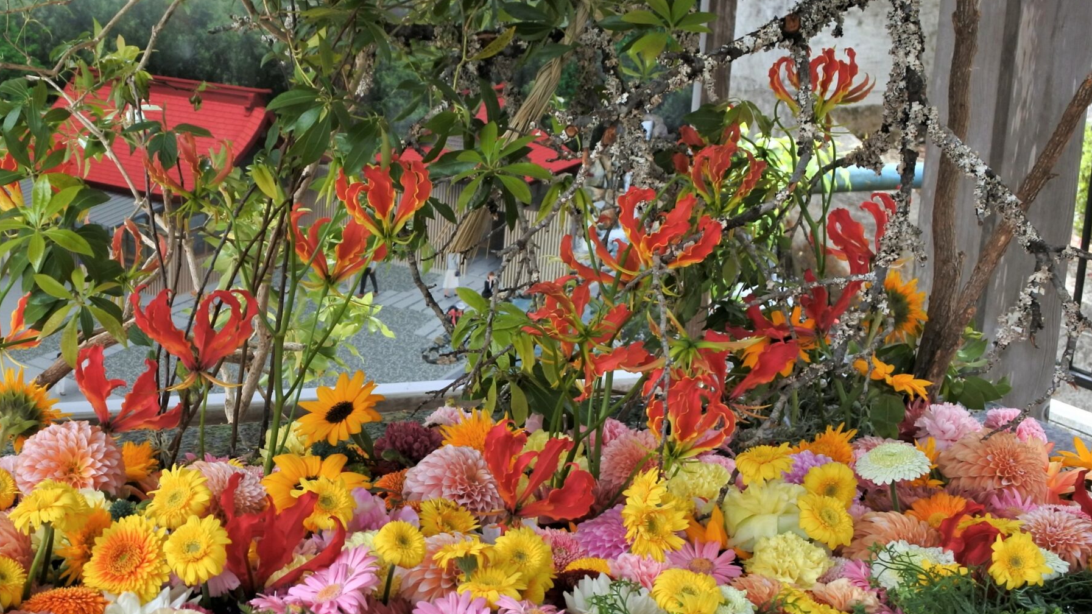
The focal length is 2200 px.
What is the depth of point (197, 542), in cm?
137.4
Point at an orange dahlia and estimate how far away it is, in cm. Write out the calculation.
Pixel: (997, 466)
Edge pixels: (939, 463), (1048, 469)
Size in pixels = √((1048 − 939)² + (469 − 463)²) = 109 px
True size ≈ 8.3 cm
Distance from the camera = focal length × true size ÷ size in pixels = 2200 × 8.3 ÷ 109 = 167.5 cm
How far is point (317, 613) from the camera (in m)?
1.36
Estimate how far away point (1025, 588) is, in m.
1.51
